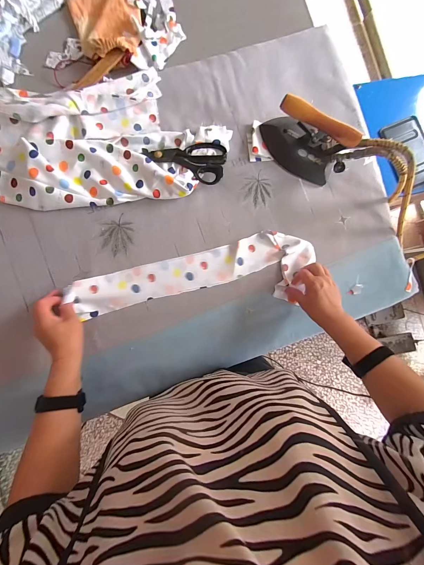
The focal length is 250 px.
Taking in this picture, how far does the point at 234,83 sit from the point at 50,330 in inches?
26.06

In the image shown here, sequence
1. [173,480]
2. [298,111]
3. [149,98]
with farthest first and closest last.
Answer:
[149,98], [298,111], [173,480]

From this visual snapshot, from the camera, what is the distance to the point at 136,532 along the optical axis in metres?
0.202

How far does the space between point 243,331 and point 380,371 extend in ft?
0.854

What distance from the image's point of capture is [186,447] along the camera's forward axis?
0.257 m

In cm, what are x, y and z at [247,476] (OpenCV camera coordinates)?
(3.1, 17.2, 22.4)

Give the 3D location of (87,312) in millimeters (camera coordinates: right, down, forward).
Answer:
(-263, 63, 523)

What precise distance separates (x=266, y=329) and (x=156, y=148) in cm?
48.7

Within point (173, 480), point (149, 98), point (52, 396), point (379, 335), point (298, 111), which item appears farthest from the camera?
point (379, 335)

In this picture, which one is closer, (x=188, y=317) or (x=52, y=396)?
(x=52, y=396)

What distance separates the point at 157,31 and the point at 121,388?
2.672 feet

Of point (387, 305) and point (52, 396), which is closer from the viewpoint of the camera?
point (52, 396)

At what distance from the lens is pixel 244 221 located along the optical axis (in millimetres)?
577

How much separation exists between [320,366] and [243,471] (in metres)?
1.478

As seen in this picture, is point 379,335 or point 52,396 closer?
point 52,396

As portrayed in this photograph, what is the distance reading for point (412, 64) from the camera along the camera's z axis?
1.509m

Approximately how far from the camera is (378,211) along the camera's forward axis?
24.06 inches

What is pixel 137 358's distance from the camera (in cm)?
54.8

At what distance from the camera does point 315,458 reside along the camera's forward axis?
0.221 meters

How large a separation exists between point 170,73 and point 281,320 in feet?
2.064

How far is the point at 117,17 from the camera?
552mm

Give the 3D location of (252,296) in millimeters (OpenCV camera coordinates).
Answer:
(94, 31, 576)

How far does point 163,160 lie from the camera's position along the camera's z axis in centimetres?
55.5
